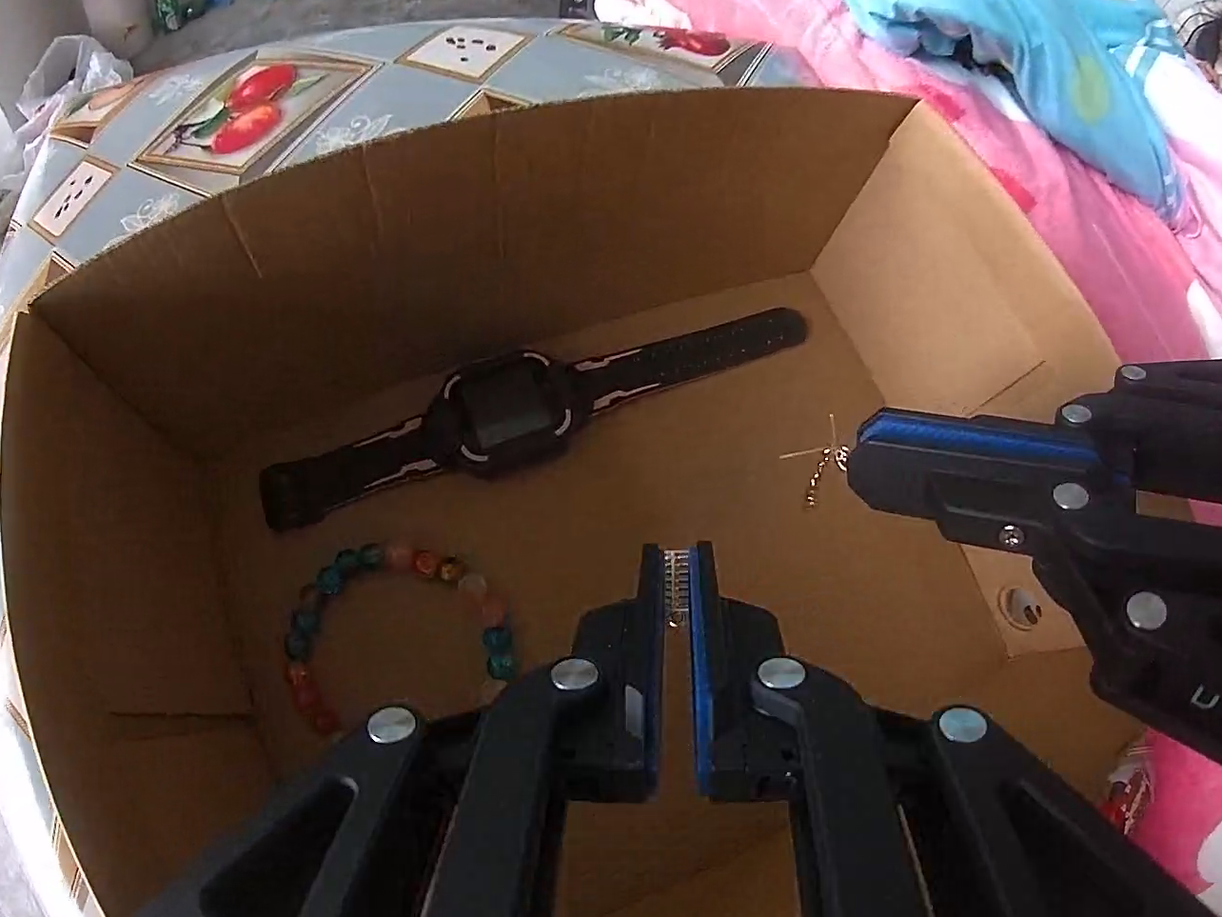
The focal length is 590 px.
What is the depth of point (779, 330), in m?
0.257
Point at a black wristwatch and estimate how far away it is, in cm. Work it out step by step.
Position in the image: (511, 411)
Edges: (512, 353), (549, 457)
Span in the image = √((549 − 512)² + (457 − 353)²) = 110 px
True span ≈ 4.1 cm
Distance = focal length × true span / span in the image = 590 × 4.1 / 110 = 22.0 cm
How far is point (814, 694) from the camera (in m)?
0.074
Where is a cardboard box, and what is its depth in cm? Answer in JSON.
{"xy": [300, 312], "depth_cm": 14.8}
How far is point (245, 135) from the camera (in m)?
0.244
